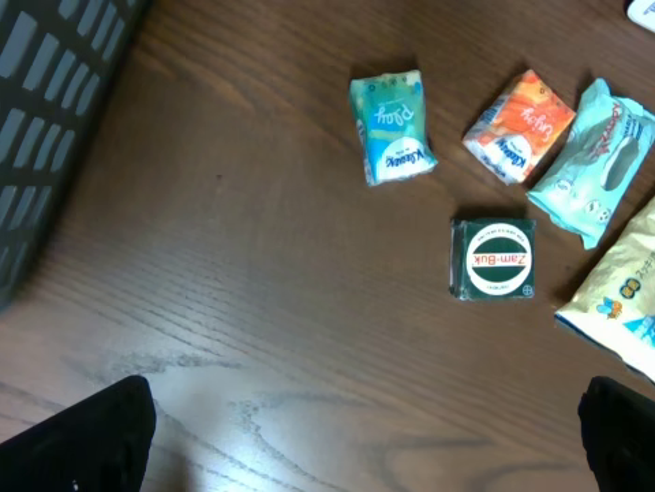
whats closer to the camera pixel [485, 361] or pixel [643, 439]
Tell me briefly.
Weighing pixel [485, 361] against pixel [643, 439] for camera distance, the nearer is pixel [643, 439].
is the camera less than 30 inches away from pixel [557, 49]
Yes.
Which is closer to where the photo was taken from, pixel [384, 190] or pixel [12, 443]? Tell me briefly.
Of the two, pixel [384, 190] and pixel [12, 443], the one nearest the camera is pixel [12, 443].
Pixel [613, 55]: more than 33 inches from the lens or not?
No.
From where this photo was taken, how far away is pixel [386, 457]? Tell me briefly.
The z-distance from the camera to pixel [386, 457] is 14.2 inches.
